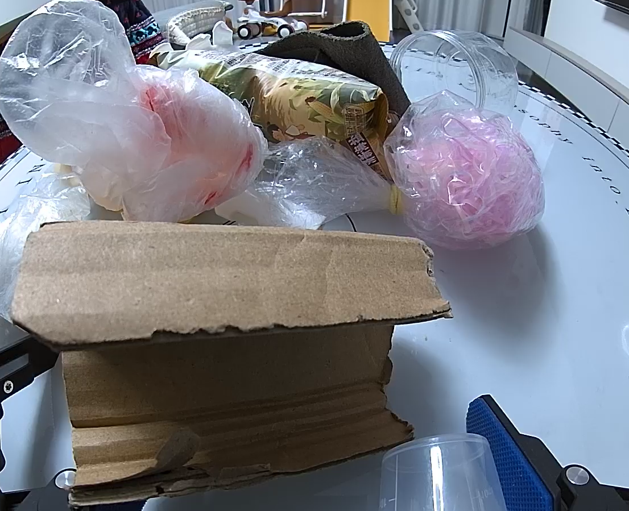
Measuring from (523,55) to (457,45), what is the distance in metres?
2.131

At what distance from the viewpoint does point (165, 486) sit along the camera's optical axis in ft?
0.199

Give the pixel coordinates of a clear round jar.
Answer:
(453, 63)

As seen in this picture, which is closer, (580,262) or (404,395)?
(404,395)

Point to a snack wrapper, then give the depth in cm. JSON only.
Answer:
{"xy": [307, 98], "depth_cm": 14.5}

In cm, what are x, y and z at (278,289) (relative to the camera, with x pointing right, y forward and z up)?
(-0.7, 6.8, -0.6)

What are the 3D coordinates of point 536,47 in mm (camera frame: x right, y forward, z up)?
(1189, 1388, 1209)

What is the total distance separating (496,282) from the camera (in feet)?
0.482

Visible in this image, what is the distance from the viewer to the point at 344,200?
16.1 centimetres

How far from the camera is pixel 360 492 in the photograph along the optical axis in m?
0.089

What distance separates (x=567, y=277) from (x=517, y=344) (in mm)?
61

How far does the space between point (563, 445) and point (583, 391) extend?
28 millimetres

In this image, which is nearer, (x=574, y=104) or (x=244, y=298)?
(x=244, y=298)

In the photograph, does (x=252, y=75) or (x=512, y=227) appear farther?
(x=252, y=75)

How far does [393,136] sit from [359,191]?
1.22 inches

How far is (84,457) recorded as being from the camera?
56 mm

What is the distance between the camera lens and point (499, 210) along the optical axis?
0.118 m

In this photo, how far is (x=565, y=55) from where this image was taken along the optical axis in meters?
1.142

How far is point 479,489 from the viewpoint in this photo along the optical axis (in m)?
0.072
